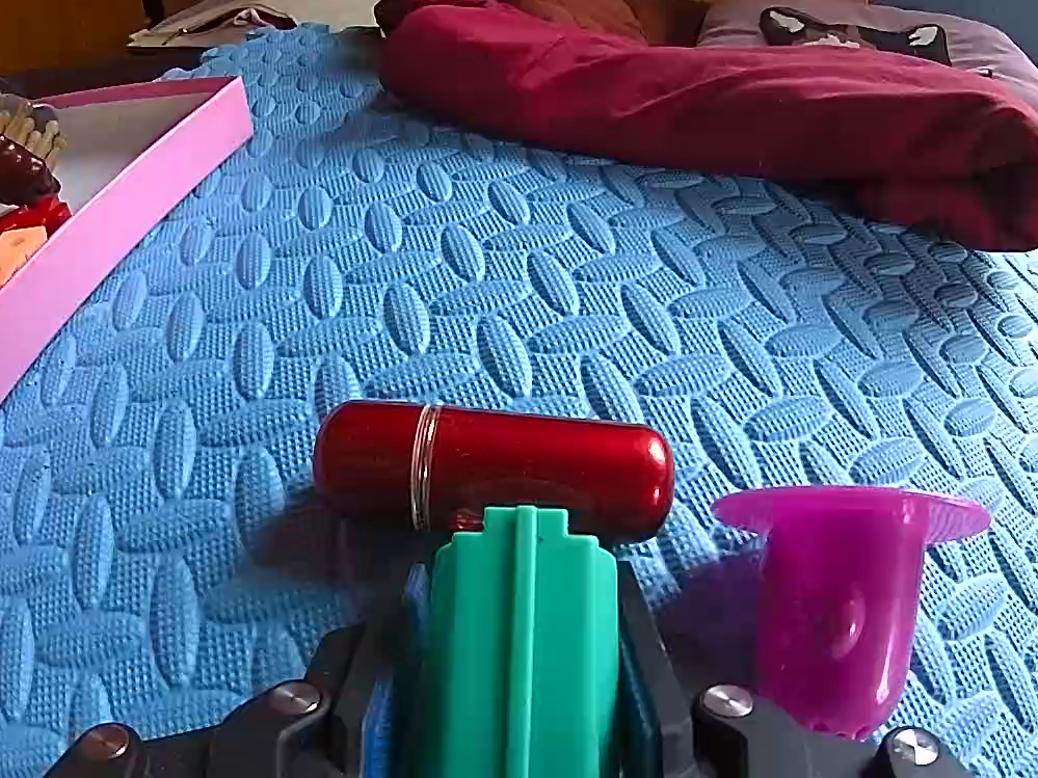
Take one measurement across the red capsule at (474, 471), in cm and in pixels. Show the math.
Actual size ≈ 7.2 cm
Edge pixels: (313, 456), (673, 491)
Size in the image = sqrt((673 - 313)^2 + (491 - 456)^2) = 362 px
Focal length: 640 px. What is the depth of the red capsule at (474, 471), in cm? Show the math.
Depth = focal length * actual size / size in the image = 640 * 7.2 / 362 = 12.7 cm
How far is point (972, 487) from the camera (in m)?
0.149
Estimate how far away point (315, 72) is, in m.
0.321
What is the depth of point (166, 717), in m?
0.106
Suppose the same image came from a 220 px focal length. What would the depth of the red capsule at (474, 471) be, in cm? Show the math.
Depth = focal length * actual size / size in the image = 220 * 7.2 / 362 = 4.4 cm
